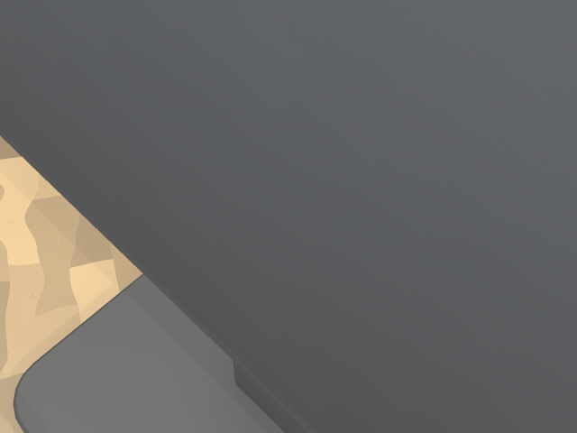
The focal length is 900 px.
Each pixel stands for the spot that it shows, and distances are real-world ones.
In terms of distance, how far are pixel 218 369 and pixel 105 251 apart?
0.331 feet

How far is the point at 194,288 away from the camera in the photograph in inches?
14.19

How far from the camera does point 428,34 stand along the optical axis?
0.151 m

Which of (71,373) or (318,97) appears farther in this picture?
(71,373)

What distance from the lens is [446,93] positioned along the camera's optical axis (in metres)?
0.158

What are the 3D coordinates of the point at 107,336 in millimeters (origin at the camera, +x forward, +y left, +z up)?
(470, 94, -62)

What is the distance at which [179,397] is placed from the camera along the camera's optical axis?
453 millimetres

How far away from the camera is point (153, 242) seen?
36.2 centimetres

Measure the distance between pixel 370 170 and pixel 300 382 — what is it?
0.511ft

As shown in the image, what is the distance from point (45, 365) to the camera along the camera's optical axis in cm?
46.1

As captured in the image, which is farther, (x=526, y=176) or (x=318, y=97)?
(x=318, y=97)

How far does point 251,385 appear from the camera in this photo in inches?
17.06

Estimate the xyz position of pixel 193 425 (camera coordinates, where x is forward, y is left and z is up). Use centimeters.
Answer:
(44.5, 4.7, -10.3)

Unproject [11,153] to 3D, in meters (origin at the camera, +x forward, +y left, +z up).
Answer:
(0.543, 0.167, 0.038)

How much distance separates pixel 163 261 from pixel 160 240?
18 mm

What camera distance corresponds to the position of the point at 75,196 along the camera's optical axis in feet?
1.351

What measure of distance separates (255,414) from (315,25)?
0.306 metres

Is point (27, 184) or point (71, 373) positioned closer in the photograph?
point (71, 373)

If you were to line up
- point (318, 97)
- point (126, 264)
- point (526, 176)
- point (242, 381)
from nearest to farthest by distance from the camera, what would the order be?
point (526, 176) → point (318, 97) → point (242, 381) → point (126, 264)

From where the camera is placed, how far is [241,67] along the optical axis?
0.687 ft

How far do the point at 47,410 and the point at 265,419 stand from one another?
0.109 meters

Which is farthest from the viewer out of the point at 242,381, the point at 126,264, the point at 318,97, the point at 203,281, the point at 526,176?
the point at 126,264

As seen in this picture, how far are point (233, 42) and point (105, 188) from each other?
17.5 cm
